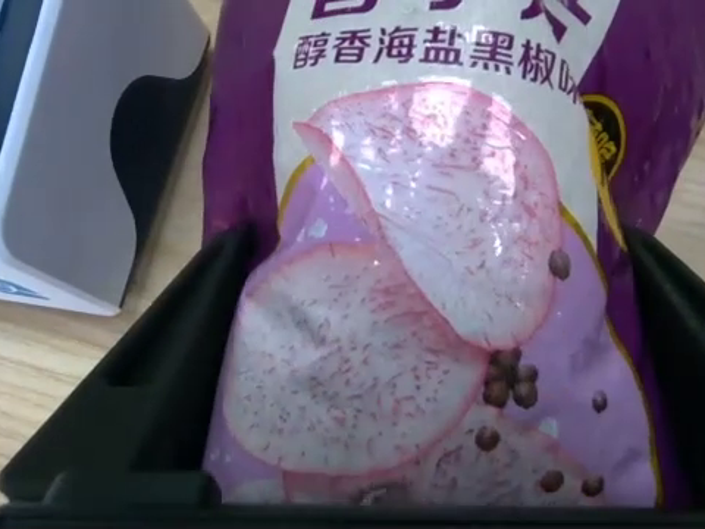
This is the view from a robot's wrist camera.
From the camera, how far is the surface at (191, 227)? Roughly is fine.
Answer:
Approximately 7 inches.
What is the depth value of the surface at (191, 163)? Roughly is fine.
Answer:
Approximately 7 inches.
How much distance separates the camera from the surface at (90, 429)? Roughly is fine.
Answer:
Approximately 3 inches.
does the surface at (106, 457) exceed 4 inches in distance from the camera
(Y/N)
Answer:
N.
